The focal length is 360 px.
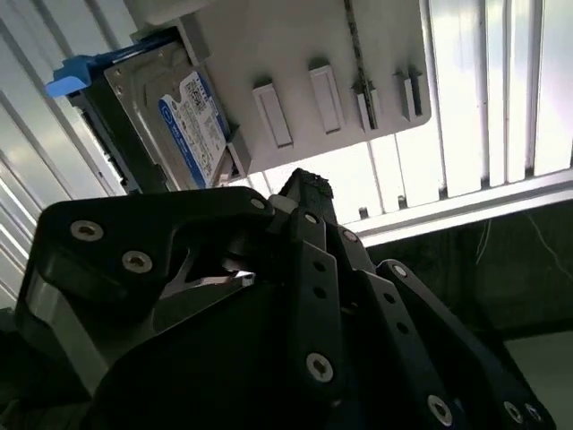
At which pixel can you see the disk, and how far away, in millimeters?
[169,111], 198 millimeters

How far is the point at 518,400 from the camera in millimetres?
81

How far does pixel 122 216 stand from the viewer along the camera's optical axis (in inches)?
3.16

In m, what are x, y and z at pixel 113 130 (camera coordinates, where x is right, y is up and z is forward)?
(-0.078, 0.038, 0.162)

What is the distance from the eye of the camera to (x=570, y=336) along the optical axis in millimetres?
1573

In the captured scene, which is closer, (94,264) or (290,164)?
(94,264)

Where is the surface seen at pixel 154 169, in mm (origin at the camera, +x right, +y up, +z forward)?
(-63, 21, 172)

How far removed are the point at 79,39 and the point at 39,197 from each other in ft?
0.563

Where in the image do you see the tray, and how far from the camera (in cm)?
(269, 45), 27.4 cm

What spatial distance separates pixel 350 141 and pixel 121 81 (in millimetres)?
204

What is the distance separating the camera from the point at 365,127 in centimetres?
28.4

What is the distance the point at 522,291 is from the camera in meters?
1.491

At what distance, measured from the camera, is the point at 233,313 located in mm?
76

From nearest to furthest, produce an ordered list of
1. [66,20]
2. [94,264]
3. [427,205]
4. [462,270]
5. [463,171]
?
[94,264], [66,20], [463,171], [427,205], [462,270]

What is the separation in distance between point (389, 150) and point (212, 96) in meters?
0.164

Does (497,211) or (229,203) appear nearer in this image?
(229,203)

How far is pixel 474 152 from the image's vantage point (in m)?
0.326

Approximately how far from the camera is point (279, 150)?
31.1 centimetres

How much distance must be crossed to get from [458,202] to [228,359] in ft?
1.130
